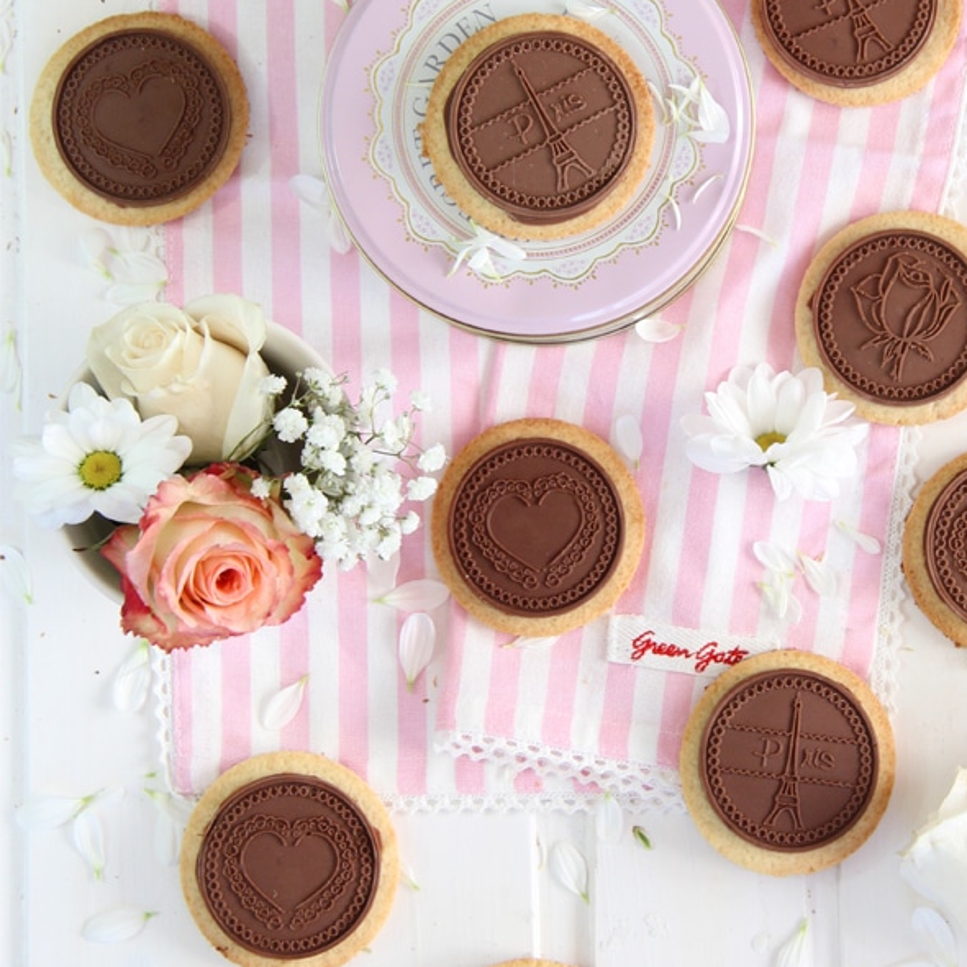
the rose flower bouquet @ (x=222, y=471) aperture needed: 11.7 cm.
object width the cookie with eiffel tower design @ (x=540, y=127): 6.8 cm.
width across the pink rose @ (x=210, y=561): 5.4 cm.
estimated 3D distance, the pink rose @ (x=210, y=561) to the cookie with eiffel tower design @ (x=540, y=127): 16.2 cm.
